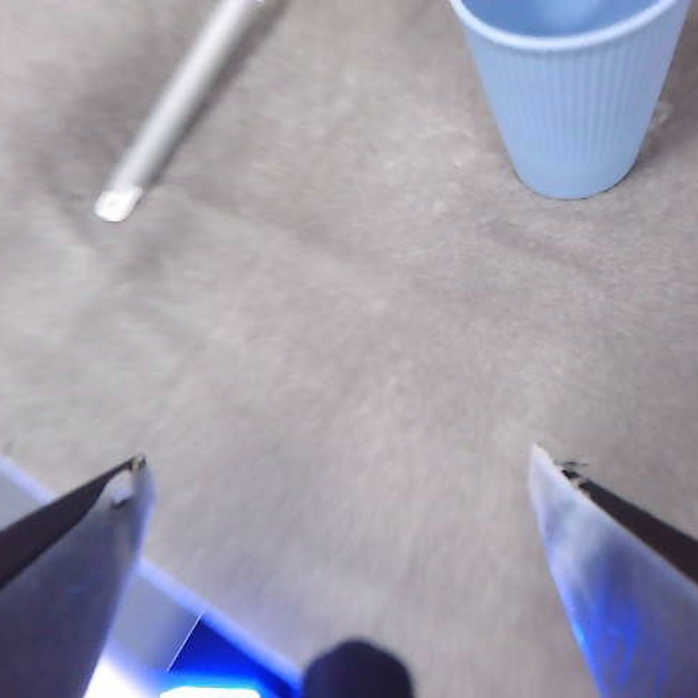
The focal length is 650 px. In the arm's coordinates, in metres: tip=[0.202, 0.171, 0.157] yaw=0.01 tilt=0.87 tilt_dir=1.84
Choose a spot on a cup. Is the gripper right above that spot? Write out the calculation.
Cup: at (570, 92)
Where the gripper would land: (446, 573)
Error right in the image: about 0.062 m
Error up in the image: about 0.140 m
Image right, in the arm's axes = (cos(yaw), sin(yaw)) = (cos(0.01), sin(0.01)) = (1.000, 0.010)
Image up, in the arm's axes = (-sin(yaw), cos(yaw)) = (-0.010, 1.000)
Move = error right * image right + error up * image up = 0.062 * (1.000, 0.010) + 0.140 * (-0.010, 1.000) = (0.061, 0.141) m
Target = tip + move = (0.202, 0.171) + (0.061, 0.141) = (0.263, 0.312) m
Distance to move = sqrt(0.061^2 + 0.141^2) = 0.154 m
Lined up (within 0.02 m)? 0.154 >= 0.02, so no
